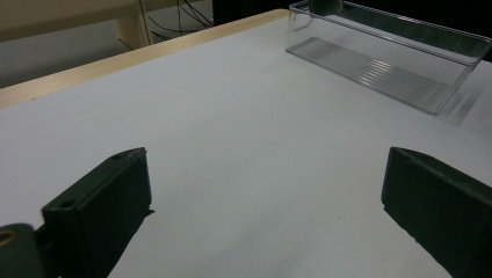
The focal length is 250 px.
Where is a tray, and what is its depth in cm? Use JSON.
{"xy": [406, 44], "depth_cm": 30.8}
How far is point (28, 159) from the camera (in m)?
0.245
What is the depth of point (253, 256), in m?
0.187
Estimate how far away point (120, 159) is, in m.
0.078
